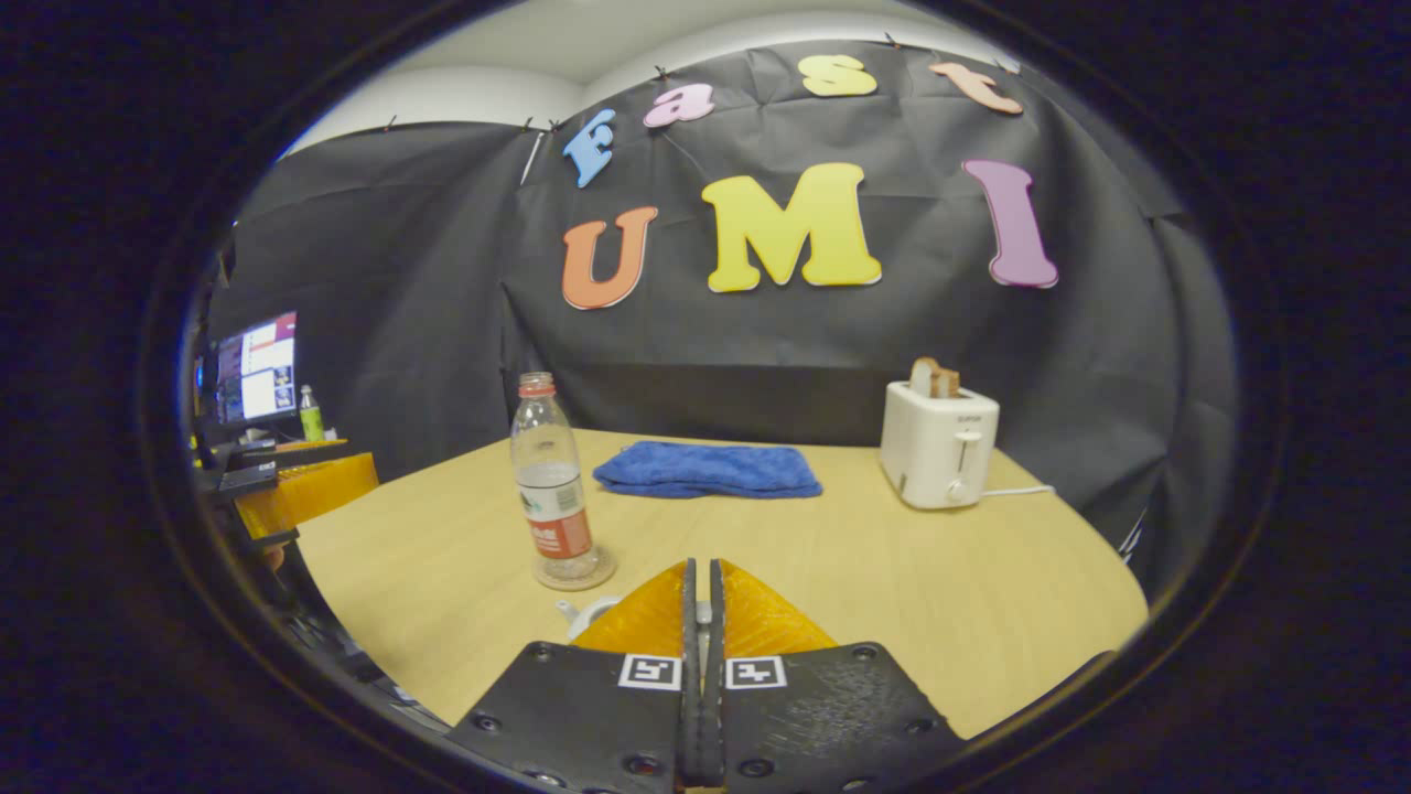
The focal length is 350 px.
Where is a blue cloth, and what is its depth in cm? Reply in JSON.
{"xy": [654, 470], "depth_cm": 55.6}
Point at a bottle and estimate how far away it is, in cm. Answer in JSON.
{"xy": [575, 566], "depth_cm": 29.8}
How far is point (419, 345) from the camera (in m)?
0.80
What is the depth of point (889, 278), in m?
0.56
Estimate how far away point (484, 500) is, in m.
0.49
